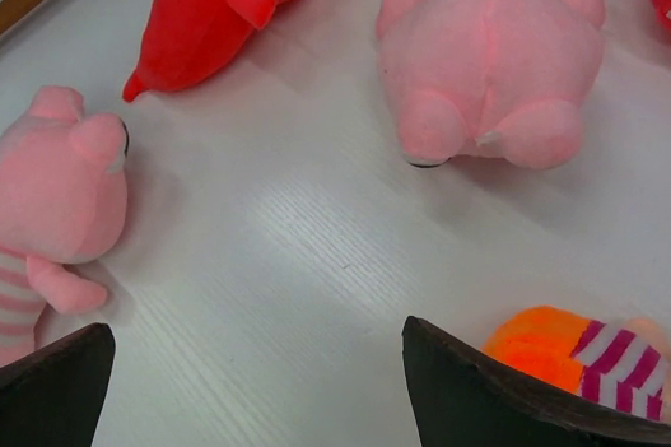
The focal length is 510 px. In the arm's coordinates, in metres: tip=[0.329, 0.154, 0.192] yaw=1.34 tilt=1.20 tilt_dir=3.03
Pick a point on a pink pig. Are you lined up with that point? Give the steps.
Pink pig: pixel (490, 56)
Spot straight below the gripper: (350, 379)
Gap right in the image ~ 0.089 m
Gap up in the image ~ 0.138 m
Image right, in the arm's axes = (cos(yaw), sin(yaw)) = (cos(1.34), sin(1.34)) = (0.229, 0.973)
Image up, in the arm's axes = (-sin(yaw), cos(yaw)) = (-0.973, 0.229)
Move = gap right * image right + gap up * image up = 0.089 * (0.229, 0.973) + 0.138 * (-0.973, 0.229) = (-0.114, 0.118) m
New position = tip + move = (0.329, 0.154) + (-0.114, 0.118) = (0.215, 0.272) m
Distance to move = sqrt((-0.114)**2 + 0.118**2) = 0.164 m
Lined up (within 0.02 m)? 0.164 >= 0.02, so no
